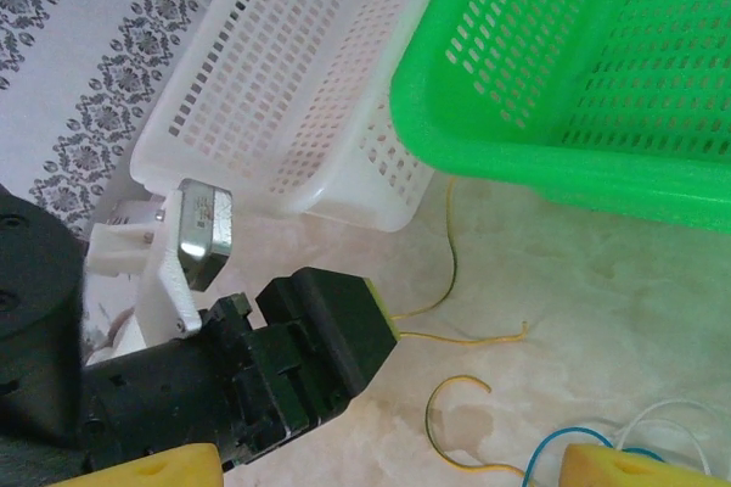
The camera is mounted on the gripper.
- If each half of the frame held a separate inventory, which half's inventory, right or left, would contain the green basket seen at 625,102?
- Right.
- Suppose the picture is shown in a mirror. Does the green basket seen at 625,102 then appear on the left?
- Yes.
